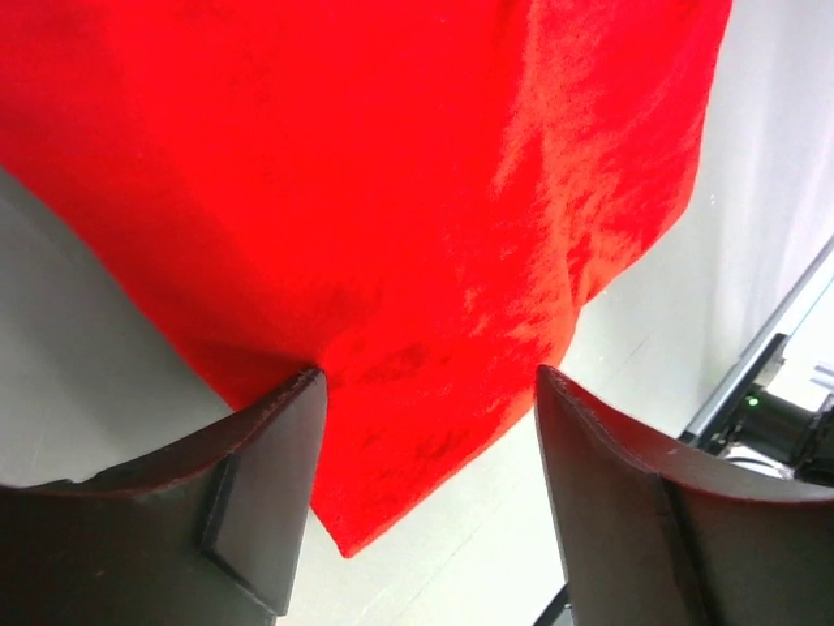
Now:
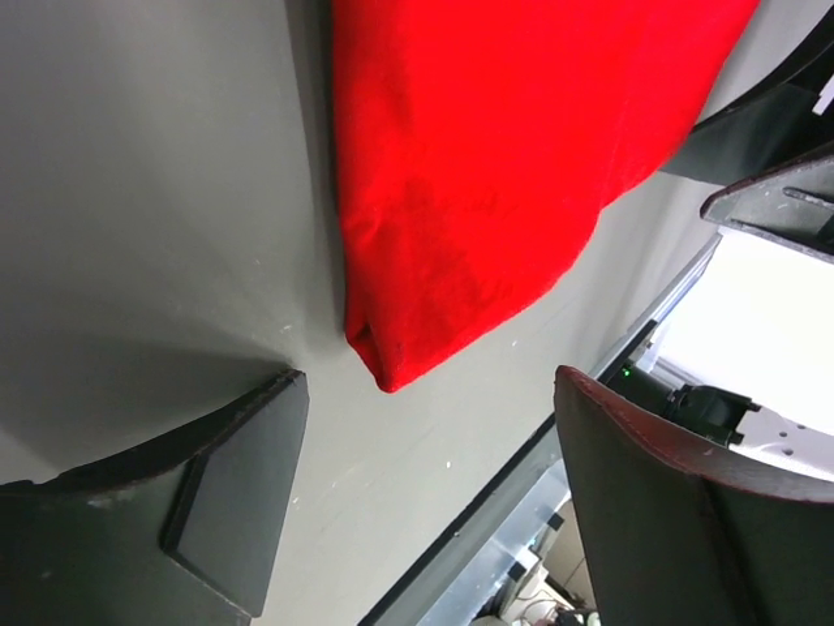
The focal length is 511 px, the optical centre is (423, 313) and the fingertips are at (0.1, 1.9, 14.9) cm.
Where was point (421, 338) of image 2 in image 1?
[366, 502]
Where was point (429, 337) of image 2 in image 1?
[374, 499]
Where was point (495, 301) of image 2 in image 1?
[449, 449]
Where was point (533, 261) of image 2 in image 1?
[487, 396]
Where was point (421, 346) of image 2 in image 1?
[368, 508]
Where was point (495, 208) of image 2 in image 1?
[420, 367]
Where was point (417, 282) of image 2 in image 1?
[346, 461]
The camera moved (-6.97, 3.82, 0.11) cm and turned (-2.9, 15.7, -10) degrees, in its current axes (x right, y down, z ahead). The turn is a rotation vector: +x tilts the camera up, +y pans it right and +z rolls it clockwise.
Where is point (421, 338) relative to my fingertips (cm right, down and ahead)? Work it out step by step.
Match in image 1: (366, 502)
Lens distortion: small
With the camera's turn undone = (366, 502) rotated by (2.9, -15.7, 10) degrees = (186, 461)
Disparity in x = 186 - 421 = -235 px
Pixels from centre = 186 - 423 = -237 px
Depth = (focal length * move right - pixels from centre * move ahead) / disparity = (511 * (-6.97) - (-237) * 0.11) / (-235) = (-3561.67 - (-26.07)) / (-235) = -3535.6 / (-235) = 15.0 cm
Right of the camera = (x - centre x) * depth / focal length = (421 - 423) * 15.0 / 511 = -0.1 cm
Down from the camera = (y - centre y) * depth / focal length = (338 - 313) * 15.0 / 511 = 0.7 cm
From the fingertips = (right, down, depth) - fingertips = (-0.1, 0.7, 15.0) - (0.1, 1.9, 14.9) = (-0.2, -1.2, 0.1) cm
Between the fingers? maybe
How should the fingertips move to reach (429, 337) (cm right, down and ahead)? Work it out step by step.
Match in image 1: (374, 499)
Lens distortion: small
With the camera's turn undone = (374, 499) rotated by (2.9, -15.7, 10) degrees = (196, 458)
Disparity in x = 196 - 429 = -233 px
Pixels from centre = 196 - 423 = -227 px
Depth = (focal length * move right - pixels from centre * move ahead) / disparity = (511 * (-6.97) - (-227) * 0.11) / (-233) = (-3561.67 - (-24.97)) / (-233) = -3536.7 / (-233) = 15.2 cm
Right of the camera = (x - centre x) * depth / focal length = (429 - 423) * 15.2 / 511 = 0.2 cm
Down from the camera = (y - centre y) * depth / focal length = (337 - 313) * 15.2 / 511 = 0.7 cm
From the fingertips = (right, down, depth) - fingertips = (0.2, 0.7, 15.2) - (0.1, 1.9, 14.9) = (0.1, -1.2, 0.3) cm
Between the fingers? maybe
